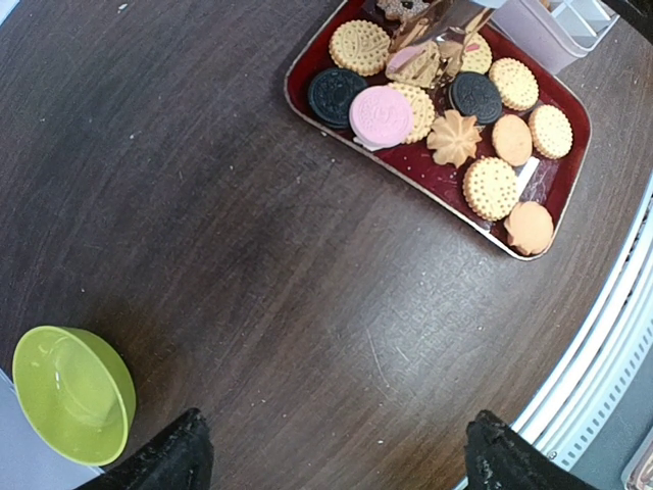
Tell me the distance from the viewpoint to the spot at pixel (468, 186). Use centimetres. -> 24 cm
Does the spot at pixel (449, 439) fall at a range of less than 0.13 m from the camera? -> no
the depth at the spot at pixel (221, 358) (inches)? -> 9 in
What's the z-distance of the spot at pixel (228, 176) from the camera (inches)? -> 9 in
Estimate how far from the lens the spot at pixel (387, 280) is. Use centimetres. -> 25 cm
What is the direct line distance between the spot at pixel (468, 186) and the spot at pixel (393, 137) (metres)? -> 0.07 m
